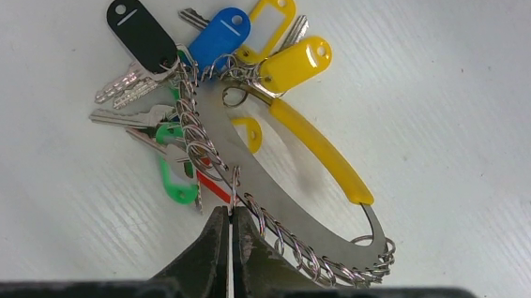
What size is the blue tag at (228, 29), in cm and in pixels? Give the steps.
Actual size ≈ 4.0 cm
Edges: (197, 61), (245, 13)
Size in pixels = √((245 - 197)² + (61 - 13)²) = 68 px
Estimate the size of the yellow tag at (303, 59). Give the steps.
Actual size ≈ 4.9 cm
Edges: (260, 83), (329, 46)
Size in pixels = √((329 - 260)² + (83 - 46)²) = 78 px
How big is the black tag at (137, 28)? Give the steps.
Actual size ≈ 4.8 cm
Edges: (113, 1), (170, 66)
Size in pixels = √((170 - 113)² + (66 - 1)²) = 86 px
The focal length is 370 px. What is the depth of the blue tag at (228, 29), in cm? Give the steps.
Distance = focal length · actual size / size in pixels = 370 · 4.0 / 68 = 21.8 cm
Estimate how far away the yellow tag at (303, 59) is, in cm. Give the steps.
Distance = focal length · actual size / size in pixels = 370 · 4.9 / 78 = 23.2 cm
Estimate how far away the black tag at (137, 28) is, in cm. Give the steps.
Distance = focal length · actual size / size in pixels = 370 · 4.8 / 86 = 20.7 cm
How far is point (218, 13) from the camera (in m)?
0.21
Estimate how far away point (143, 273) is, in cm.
21.4
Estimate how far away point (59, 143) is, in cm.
20.2
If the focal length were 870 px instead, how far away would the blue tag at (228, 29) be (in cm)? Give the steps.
Distance = focal length · actual size / size in pixels = 870 · 4.0 / 68 = 51.2 cm
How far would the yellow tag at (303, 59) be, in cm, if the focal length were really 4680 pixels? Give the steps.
Distance = focal length · actual size / size in pixels = 4680 · 4.9 / 78 = 294.0 cm
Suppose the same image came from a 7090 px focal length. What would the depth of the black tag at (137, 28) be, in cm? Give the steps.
Distance = focal length · actual size / size in pixels = 7090 · 4.8 / 86 = 395.7 cm
